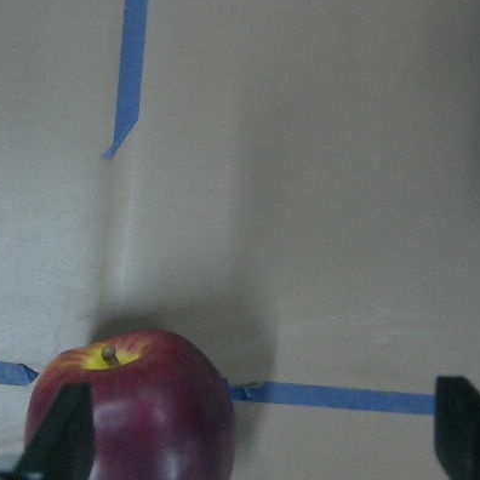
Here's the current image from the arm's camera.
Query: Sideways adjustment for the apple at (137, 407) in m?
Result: 0.040 m to the left
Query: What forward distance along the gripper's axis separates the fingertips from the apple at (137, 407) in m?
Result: roughly 0.034 m
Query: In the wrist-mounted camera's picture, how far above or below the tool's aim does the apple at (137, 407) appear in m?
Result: 0.023 m down
